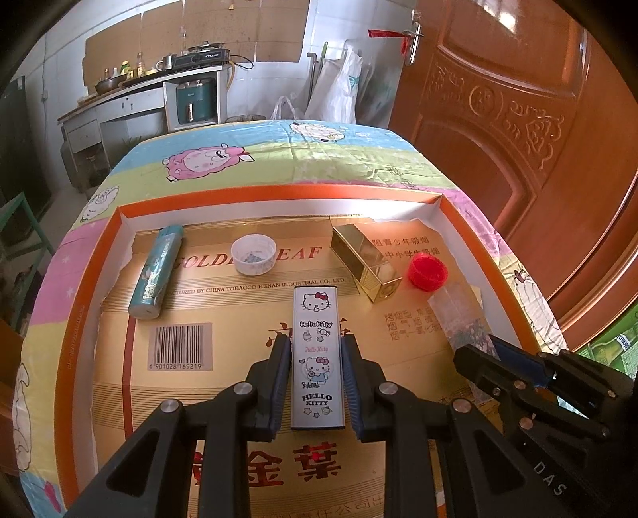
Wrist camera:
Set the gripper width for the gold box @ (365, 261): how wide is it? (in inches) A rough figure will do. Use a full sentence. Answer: The physical width of the gold box @ (365, 261) comes out to 1 in.
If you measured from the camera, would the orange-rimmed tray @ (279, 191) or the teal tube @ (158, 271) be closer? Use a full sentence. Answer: Comparing the orange-rimmed tray @ (279, 191) with the teal tube @ (158, 271), the nearer to the camera is the teal tube.
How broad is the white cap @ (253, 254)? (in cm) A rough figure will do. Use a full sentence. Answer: The real width of the white cap @ (253, 254) is roughly 3 cm.
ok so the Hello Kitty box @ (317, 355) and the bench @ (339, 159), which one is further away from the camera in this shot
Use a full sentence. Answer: Of the pair the Hello Kitty box @ (317, 355) and the bench @ (339, 159), the one farther out is the bench.
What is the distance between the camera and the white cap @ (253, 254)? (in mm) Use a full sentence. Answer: The distance from the camera to the white cap @ (253, 254) is 158 mm.
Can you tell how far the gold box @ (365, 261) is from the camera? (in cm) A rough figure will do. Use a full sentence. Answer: The distance from the camera to the gold box @ (365, 261) is 15 cm.
